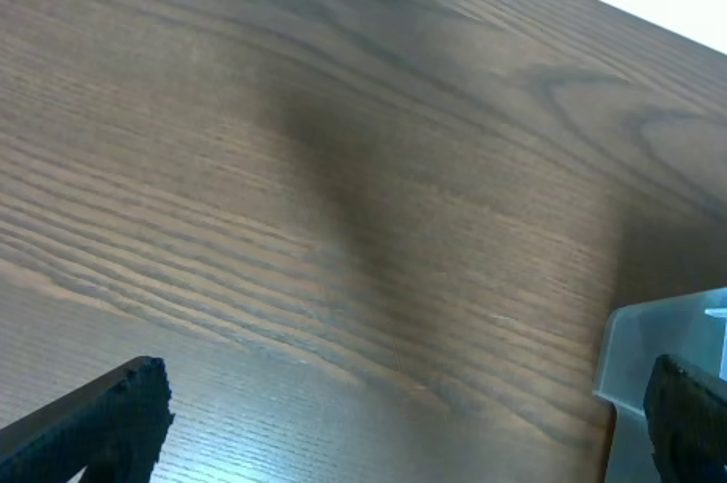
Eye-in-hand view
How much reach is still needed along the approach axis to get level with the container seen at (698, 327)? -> Roughly 141 millimetres.
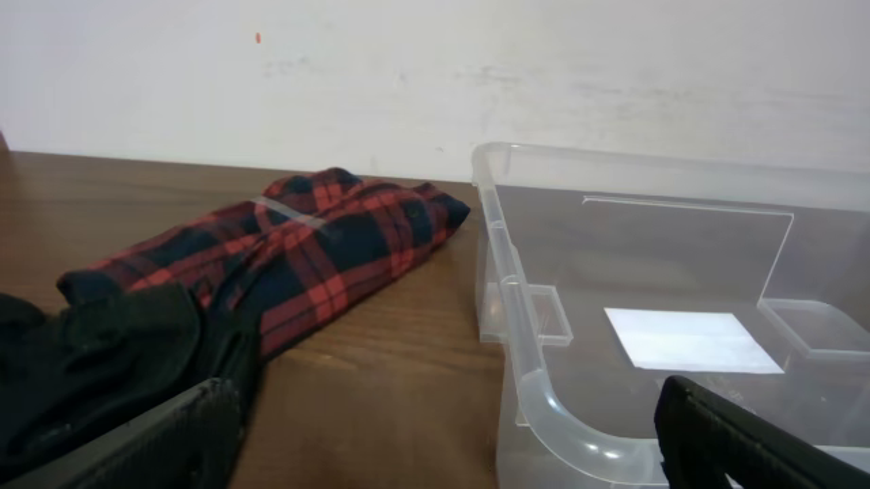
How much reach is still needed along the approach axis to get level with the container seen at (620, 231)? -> Roughly 283 millimetres.
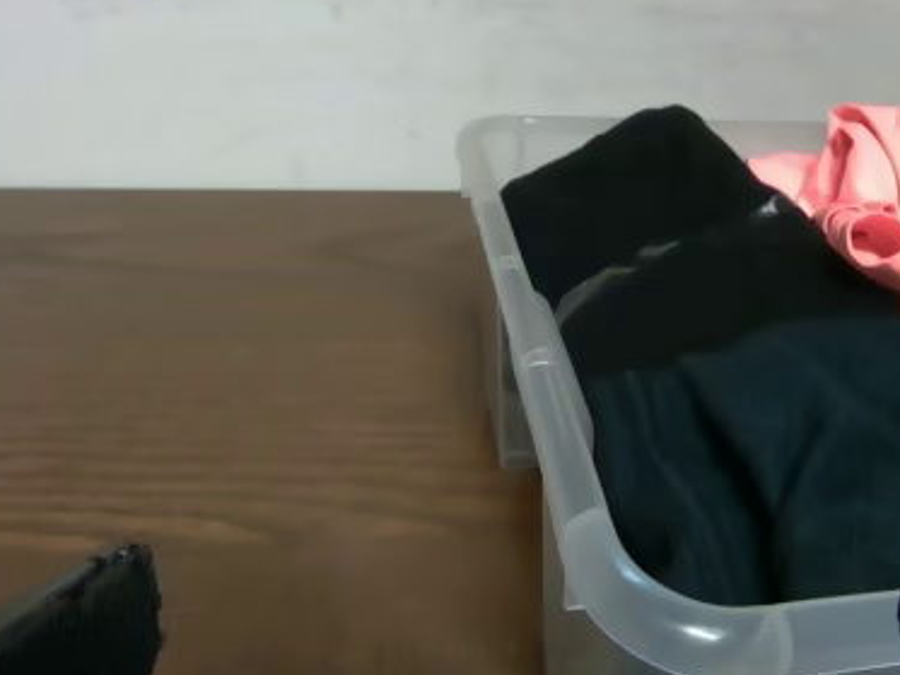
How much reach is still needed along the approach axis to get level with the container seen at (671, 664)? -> Roughly 25 millimetres.
